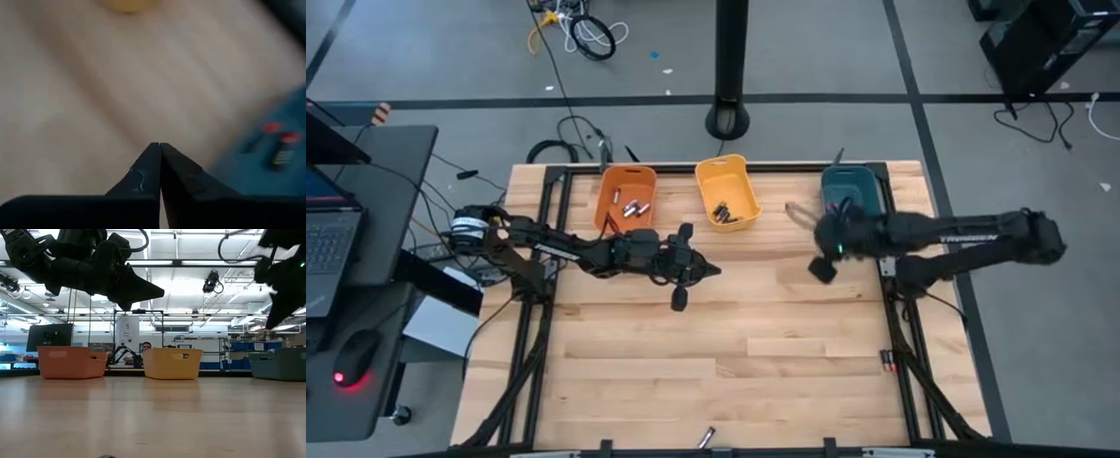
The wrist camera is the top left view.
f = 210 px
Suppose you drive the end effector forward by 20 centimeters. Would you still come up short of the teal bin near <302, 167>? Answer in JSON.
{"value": false}

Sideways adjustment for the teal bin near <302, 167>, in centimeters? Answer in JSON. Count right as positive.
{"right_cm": 17.8}

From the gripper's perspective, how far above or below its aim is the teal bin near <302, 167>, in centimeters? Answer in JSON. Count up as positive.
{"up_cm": -8.2}

